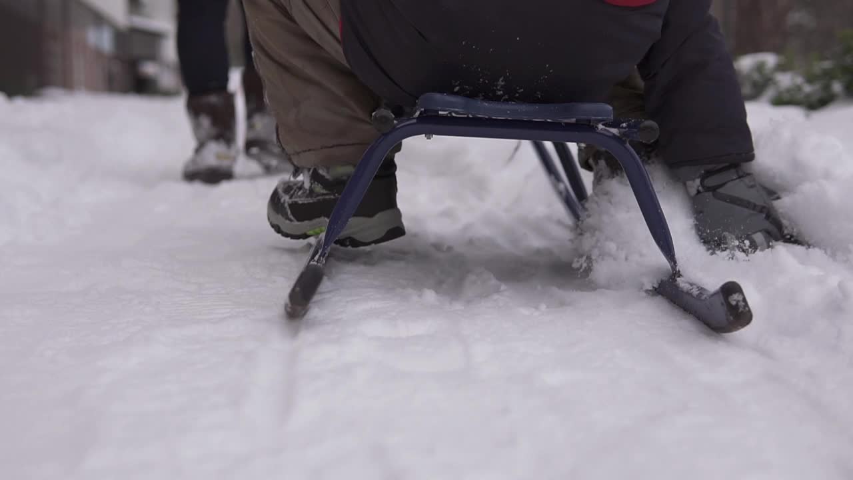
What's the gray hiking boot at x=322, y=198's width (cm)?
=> I'd estimate 8.7 cm.
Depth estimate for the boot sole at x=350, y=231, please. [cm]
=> Estimated at 95.6 cm.
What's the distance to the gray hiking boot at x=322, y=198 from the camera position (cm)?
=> Roughly 97.1 cm.
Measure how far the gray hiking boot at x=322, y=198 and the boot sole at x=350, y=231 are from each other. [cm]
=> Estimated: 5.4 cm.
